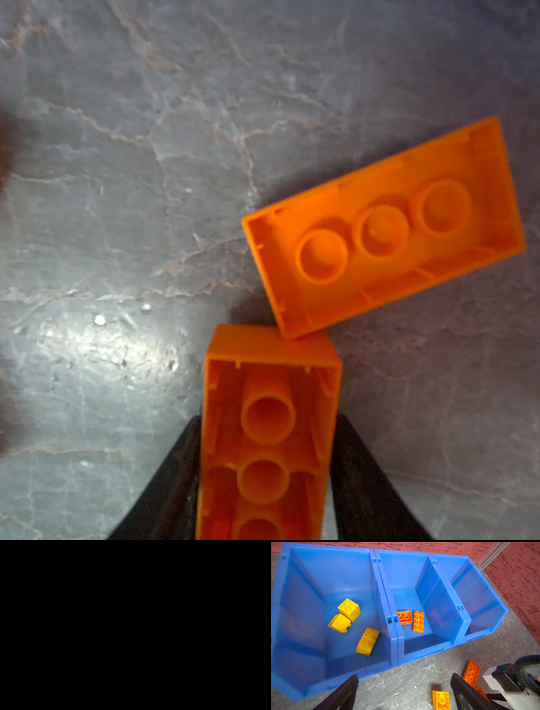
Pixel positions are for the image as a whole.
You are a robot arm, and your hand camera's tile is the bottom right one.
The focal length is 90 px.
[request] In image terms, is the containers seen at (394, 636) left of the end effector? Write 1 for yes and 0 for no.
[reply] 1
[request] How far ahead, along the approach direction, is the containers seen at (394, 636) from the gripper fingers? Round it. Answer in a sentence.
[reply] Looking down the gripper's axis, the fingertips are behind the containers seen at (394, 636) by 6 cm.
